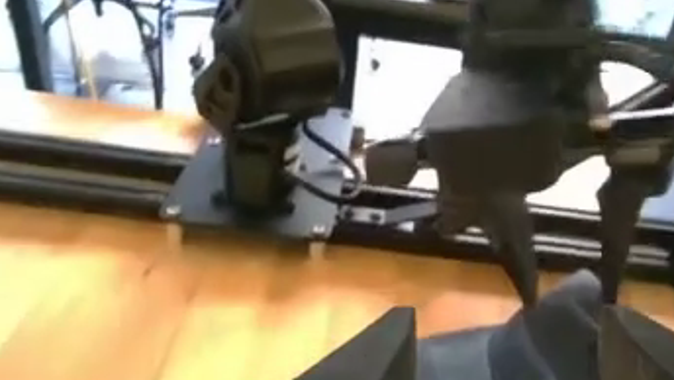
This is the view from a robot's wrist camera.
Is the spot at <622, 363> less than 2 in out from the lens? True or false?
false
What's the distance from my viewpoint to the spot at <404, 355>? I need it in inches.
3.4
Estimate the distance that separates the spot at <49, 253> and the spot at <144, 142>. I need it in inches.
5.4
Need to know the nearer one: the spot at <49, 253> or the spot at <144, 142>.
spot at <49, 253>
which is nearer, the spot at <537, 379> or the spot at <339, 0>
spot at <537, 379>
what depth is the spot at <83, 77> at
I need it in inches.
96.7
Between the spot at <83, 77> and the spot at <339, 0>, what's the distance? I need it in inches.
73.1
